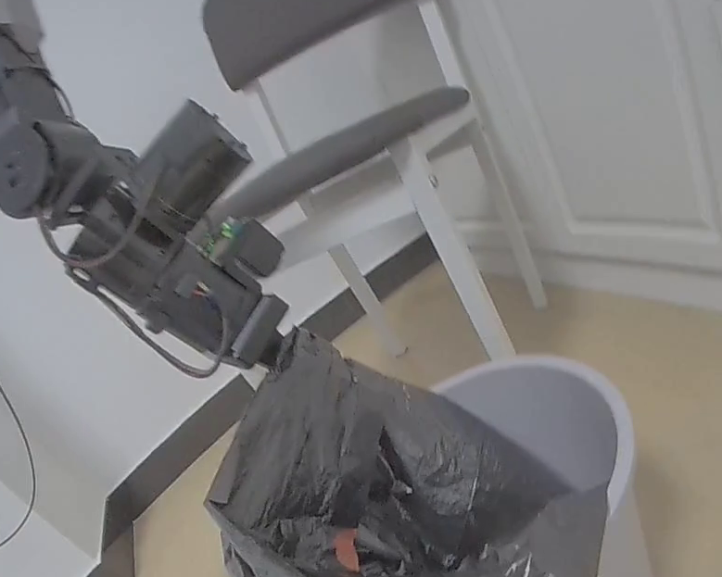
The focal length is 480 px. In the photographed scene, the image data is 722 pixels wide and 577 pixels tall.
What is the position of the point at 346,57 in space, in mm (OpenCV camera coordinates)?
(-57, -517, 1119)

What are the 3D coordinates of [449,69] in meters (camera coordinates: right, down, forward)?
(0.118, -0.350, 0.766)

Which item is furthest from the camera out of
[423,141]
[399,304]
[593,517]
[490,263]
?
[399,304]

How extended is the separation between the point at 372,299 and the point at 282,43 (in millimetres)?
501

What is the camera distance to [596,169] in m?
0.69

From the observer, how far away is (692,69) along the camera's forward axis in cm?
47.4

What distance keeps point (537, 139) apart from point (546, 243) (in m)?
0.21

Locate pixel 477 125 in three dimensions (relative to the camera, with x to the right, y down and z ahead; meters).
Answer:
(0.174, -0.271, 0.786)

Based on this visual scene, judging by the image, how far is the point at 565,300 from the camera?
0.88 meters

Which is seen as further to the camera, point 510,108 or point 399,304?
point 399,304

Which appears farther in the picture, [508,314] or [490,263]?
[490,263]

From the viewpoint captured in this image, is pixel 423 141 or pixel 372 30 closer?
pixel 423 141

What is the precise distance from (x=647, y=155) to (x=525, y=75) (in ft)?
0.77

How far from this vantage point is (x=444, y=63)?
0.77 meters

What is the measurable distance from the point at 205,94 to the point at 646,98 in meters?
0.94

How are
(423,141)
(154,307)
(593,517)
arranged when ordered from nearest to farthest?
(593,517), (154,307), (423,141)

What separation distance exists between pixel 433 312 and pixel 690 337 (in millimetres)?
634

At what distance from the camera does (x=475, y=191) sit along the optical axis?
100.8 cm

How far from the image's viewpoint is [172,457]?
1.20 metres

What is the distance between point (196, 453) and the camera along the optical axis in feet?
4.01

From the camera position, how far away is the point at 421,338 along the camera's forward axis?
1071 mm

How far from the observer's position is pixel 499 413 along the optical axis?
38.4 cm

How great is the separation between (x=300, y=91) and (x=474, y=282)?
0.82 m
